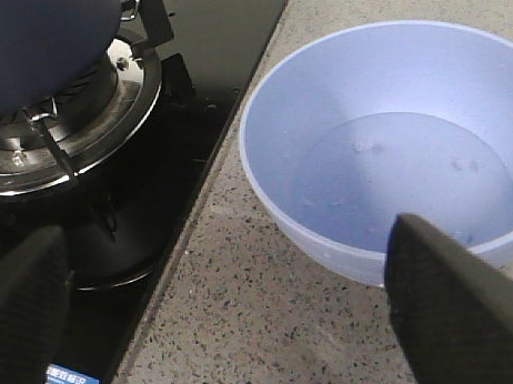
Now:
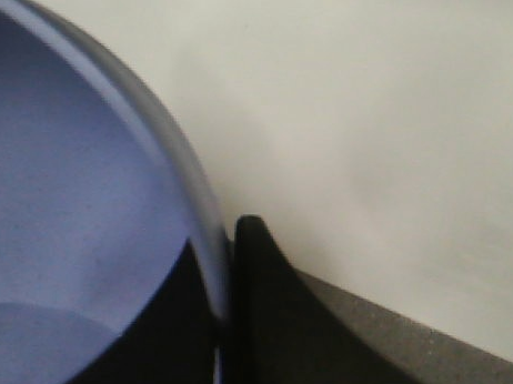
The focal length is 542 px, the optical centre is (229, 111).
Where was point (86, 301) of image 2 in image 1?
out of view
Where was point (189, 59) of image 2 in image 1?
out of view
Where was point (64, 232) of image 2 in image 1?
out of view
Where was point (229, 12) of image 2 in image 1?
out of view
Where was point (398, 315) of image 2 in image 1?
out of view
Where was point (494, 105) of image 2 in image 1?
out of view
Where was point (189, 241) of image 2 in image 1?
on the gripper
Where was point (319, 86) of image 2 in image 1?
out of view
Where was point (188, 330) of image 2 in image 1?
on the gripper
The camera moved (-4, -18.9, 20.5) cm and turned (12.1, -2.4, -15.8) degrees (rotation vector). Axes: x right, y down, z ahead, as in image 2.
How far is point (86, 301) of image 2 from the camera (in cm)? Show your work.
In image 1: out of view, so can't triangulate
Depth ≈ 15.0 cm
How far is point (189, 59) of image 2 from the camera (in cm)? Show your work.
In image 1: out of view, so can't triangulate
Depth ≈ 36.6 cm
